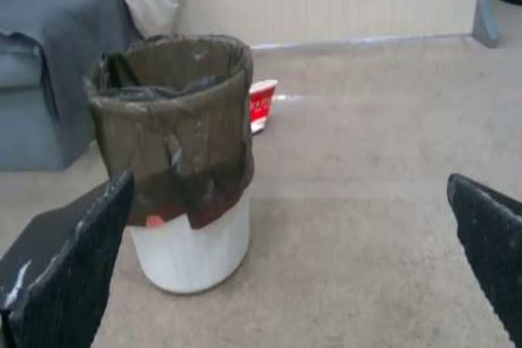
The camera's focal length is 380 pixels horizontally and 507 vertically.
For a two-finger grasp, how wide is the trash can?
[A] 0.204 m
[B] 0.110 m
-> [A] 0.204 m
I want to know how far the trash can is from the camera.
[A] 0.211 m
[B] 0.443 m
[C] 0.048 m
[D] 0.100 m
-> [B] 0.443 m
